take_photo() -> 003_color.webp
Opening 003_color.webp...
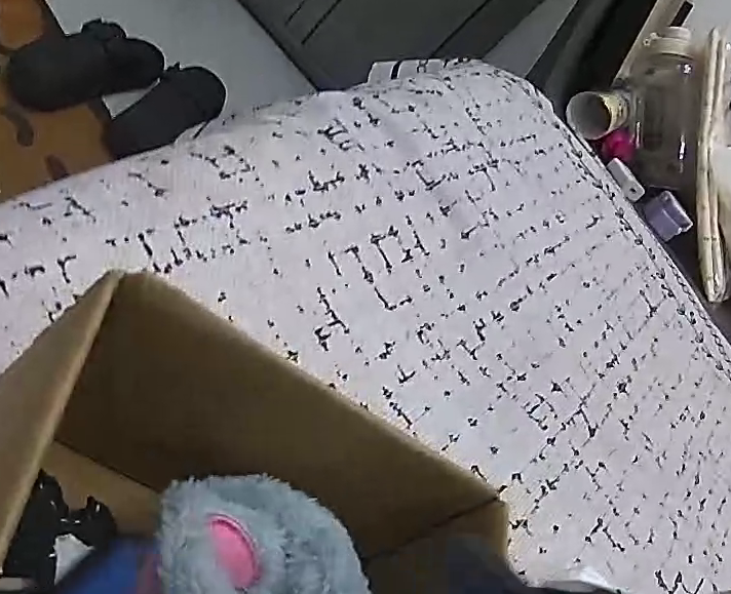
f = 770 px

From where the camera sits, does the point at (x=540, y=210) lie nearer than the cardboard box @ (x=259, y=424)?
no
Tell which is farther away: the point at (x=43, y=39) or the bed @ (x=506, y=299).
the point at (x=43, y=39)
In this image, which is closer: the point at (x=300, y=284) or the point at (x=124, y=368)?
the point at (x=124, y=368)
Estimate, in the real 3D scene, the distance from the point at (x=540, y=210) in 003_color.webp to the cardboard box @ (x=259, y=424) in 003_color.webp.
~427 mm
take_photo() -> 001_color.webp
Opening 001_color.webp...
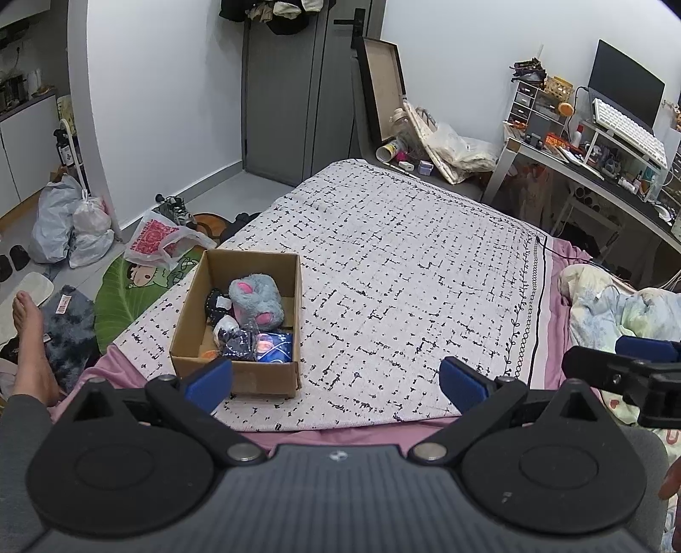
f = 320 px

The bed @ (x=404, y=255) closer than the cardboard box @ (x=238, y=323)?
no
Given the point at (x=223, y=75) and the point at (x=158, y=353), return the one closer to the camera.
the point at (x=158, y=353)
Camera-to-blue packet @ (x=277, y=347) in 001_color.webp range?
~420 mm
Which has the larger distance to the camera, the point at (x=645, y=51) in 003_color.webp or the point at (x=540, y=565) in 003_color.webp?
the point at (x=645, y=51) in 003_color.webp
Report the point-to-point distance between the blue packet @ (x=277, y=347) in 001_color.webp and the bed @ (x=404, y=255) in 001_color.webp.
~337 mm
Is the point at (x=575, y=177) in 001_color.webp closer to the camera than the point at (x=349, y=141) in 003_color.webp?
no
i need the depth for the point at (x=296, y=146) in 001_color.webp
~1599 mm
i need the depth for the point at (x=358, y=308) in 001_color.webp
~533 mm
